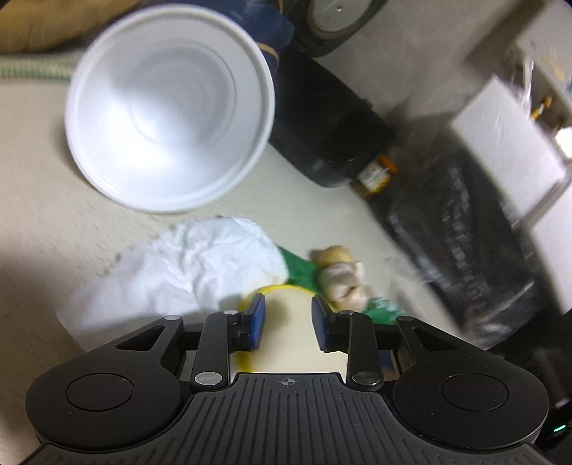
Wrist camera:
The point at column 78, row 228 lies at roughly 13.2 cm from the camera.
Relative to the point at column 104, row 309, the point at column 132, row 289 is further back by 2.0 cm.
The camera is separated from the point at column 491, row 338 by 48.8 cm.
